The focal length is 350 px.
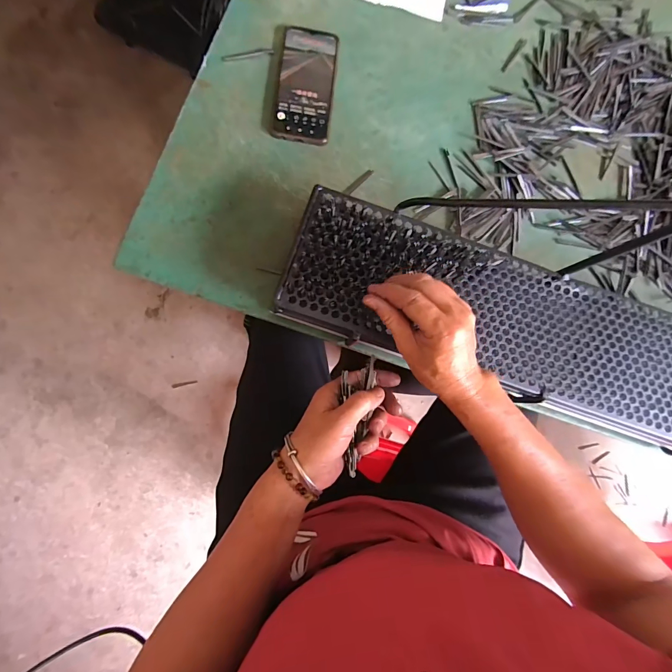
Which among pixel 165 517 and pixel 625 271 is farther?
pixel 165 517

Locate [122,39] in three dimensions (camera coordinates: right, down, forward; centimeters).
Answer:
(-67.2, -93.5, 111.4)

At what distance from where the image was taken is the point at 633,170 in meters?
0.52

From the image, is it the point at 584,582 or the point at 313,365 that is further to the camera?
the point at 313,365

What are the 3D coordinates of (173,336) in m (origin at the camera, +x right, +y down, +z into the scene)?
(-0.464, 0.003, 1.006)

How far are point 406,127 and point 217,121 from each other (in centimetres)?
25.4

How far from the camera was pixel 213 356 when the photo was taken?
38.69 inches

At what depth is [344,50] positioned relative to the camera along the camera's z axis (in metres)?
0.49

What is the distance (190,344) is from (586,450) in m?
1.24

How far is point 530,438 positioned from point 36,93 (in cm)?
158.2

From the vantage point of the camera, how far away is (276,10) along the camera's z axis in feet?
1.61

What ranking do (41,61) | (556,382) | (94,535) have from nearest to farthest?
(556,382), (94,535), (41,61)

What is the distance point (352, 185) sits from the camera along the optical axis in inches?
18.24

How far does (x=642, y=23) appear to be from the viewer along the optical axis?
0.56 m

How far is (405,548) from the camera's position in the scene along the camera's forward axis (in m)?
0.31

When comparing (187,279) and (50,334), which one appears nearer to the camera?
(187,279)

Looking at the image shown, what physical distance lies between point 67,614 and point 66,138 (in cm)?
131.1

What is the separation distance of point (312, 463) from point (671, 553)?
1289mm

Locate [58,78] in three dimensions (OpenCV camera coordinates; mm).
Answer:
(-878, -814, 1116)

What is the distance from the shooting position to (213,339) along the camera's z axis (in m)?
0.98

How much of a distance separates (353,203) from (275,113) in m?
0.19

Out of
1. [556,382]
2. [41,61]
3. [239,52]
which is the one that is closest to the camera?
[556,382]

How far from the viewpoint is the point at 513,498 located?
32.3 centimetres
